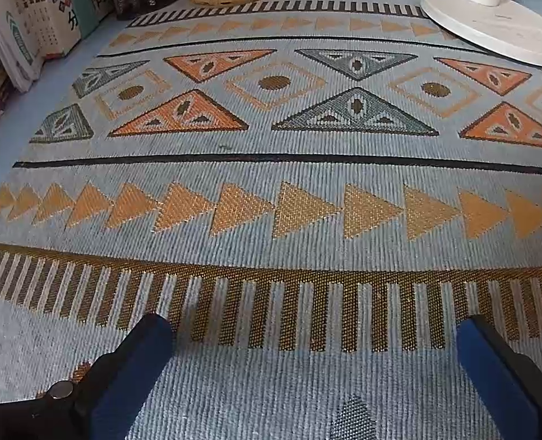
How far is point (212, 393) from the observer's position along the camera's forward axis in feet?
0.342

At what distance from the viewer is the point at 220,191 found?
15.3cm

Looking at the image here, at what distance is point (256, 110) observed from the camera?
0.603 ft

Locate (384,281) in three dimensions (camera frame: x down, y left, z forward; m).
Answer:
(0.023, -0.041, 0.120)

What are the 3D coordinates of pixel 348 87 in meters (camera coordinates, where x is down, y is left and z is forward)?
(-0.079, -0.045, 0.189)

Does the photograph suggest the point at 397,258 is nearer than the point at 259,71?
Yes

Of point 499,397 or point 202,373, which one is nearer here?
point 499,397

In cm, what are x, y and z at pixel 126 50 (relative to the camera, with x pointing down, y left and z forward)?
(-14.7, 13.1, 25.8)

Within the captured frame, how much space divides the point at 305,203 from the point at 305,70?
106mm

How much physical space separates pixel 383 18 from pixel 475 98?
124 mm

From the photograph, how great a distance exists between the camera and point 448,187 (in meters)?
0.141

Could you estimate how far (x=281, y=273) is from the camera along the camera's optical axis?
0.127 m

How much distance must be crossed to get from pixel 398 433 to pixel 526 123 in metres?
0.189

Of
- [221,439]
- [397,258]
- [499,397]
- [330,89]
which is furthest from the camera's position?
[330,89]

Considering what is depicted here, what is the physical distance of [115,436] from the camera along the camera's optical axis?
0.065 metres

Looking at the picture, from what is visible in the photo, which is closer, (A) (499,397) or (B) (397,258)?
(A) (499,397)

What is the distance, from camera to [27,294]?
13.2 centimetres

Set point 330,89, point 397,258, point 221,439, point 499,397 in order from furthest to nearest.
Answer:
point 330,89 → point 397,258 → point 221,439 → point 499,397

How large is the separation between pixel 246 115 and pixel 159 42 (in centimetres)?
14.6

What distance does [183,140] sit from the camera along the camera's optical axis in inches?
6.93

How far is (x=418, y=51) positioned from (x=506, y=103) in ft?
0.246

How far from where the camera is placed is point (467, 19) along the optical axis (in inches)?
8.48

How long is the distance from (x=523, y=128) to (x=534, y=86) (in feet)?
0.219
